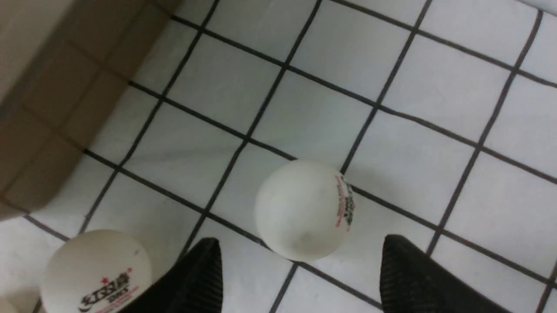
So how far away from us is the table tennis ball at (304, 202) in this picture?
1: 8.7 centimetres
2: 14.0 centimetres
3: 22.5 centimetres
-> 2: 14.0 centimetres
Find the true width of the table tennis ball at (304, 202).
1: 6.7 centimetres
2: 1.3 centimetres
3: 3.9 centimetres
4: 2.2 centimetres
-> 3: 3.9 centimetres
